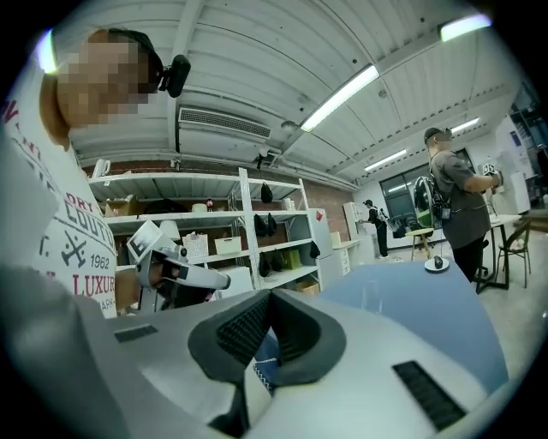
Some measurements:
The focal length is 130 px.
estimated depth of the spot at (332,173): 3.4 m.
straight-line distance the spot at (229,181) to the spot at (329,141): 2.2 m.
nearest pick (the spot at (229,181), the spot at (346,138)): The spot at (229,181).
